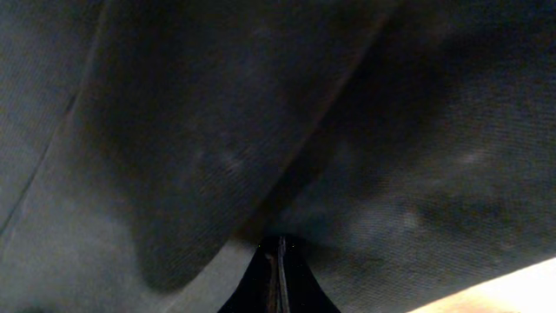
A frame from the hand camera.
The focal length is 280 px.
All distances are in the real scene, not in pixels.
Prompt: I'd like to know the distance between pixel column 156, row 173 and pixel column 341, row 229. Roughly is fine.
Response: 6 cm

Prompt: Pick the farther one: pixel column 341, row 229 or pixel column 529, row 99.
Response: pixel column 341, row 229

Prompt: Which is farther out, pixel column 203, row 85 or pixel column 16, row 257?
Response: pixel column 16, row 257

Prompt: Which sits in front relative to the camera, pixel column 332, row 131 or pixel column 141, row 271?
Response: pixel column 332, row 131

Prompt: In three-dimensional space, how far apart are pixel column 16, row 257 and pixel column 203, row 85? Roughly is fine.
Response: 12 cm

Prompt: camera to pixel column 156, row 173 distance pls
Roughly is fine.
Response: 9 cm

